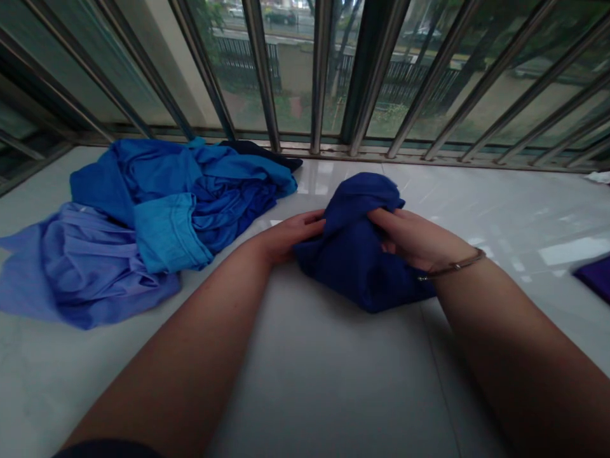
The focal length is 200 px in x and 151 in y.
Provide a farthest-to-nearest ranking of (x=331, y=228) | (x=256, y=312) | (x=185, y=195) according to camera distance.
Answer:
(x=185, y=195) > (x=256, y=312) > (x=331, y=228)

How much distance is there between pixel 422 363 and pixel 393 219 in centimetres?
25.2

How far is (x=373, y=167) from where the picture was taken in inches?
20.09

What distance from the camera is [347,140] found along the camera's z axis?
50.7cm

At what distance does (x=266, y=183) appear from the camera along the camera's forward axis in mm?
377

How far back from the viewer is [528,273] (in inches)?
27.90

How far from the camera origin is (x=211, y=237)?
0.32 metres

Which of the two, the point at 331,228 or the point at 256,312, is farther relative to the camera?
the point at 256,312

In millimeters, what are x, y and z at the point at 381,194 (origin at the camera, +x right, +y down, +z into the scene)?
(98, -58, 242)

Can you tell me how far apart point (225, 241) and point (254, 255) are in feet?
0.32

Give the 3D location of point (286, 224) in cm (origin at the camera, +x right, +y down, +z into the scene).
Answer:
(-2.7, -0.9, 29.6)

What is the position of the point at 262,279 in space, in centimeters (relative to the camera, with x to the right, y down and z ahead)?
(-5.8, 9.0, 28.0)

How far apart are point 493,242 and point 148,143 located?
1.22 meters

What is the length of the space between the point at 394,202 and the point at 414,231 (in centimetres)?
6.9

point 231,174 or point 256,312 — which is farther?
point 231,174

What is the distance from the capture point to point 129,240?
0.32 meters

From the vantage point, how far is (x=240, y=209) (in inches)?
14.31

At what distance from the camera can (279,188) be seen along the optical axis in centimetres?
39.2

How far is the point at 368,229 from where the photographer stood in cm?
23.5

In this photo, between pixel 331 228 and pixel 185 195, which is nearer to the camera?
pixel 331 228

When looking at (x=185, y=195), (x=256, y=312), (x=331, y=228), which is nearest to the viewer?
(x=331, y=228)

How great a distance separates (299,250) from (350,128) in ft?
1.47

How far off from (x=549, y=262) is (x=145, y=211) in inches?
48.94
